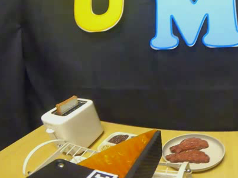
Q: Depth check: which is nearer the camera, the white toaster @ (72, 122) or the spot at pixel (212, 152)?
A: the spot at pixel (212, 152)
Q: What's the depth of the round plate @ (216, 152) in this frame? A rough figure will do. Spell it out.
A: five hundred twenty-seven millimetres
Q: Check whether the distance from the camera to the spot at pixel (154, 64) exceeds 500 millimetres.
A: yes
Q: How far is the round plate @ (216, 152) from the spot at pixel (154, 64)? A rough figure will do. Spell it out.
A: four hundred fifteen millimetres
